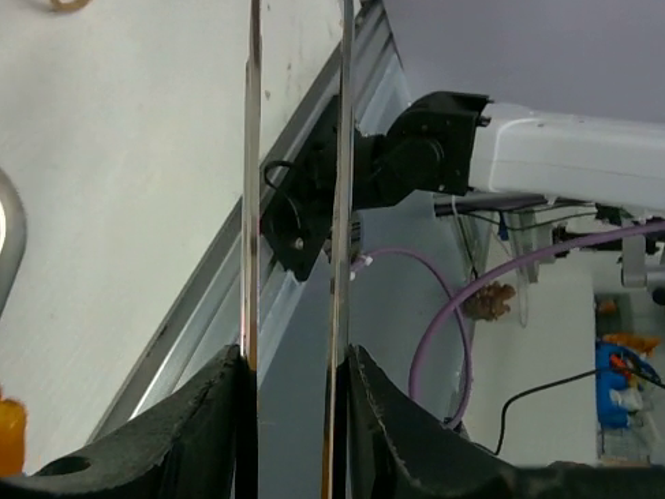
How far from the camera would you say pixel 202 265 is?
0.351m

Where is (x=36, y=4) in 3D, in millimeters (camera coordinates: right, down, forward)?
(-143, -118, 256)

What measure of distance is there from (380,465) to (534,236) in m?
1.466

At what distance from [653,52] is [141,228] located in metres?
0.606

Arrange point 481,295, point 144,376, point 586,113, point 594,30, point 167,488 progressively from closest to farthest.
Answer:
point 167,488 → point 144,376 → point 594,30 → point 586,113 → point 481,295

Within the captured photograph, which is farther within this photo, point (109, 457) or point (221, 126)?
point (221, 126)

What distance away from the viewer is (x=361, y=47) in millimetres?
603

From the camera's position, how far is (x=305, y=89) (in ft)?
1.606

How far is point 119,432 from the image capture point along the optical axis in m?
0.084

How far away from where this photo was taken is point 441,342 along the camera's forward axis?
80.0cm

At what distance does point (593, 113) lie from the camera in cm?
68.2

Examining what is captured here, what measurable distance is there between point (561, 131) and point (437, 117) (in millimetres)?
86

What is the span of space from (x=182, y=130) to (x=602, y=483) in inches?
13.49

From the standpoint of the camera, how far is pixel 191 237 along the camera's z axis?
34.5 cm

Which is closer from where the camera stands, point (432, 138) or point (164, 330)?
point (164, 330)

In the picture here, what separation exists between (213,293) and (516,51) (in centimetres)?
51.5

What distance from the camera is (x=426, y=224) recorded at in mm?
770

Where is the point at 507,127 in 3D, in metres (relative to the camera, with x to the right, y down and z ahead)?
(0.124, -0.087, 0.379)

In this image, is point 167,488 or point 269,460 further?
point 269,460

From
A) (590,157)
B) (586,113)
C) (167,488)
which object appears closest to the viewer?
(167,488)

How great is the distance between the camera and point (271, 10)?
445 mm

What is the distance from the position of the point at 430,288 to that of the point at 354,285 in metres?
0.253

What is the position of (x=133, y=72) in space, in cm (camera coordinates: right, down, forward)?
(-11.5, -10.2, 30.9)
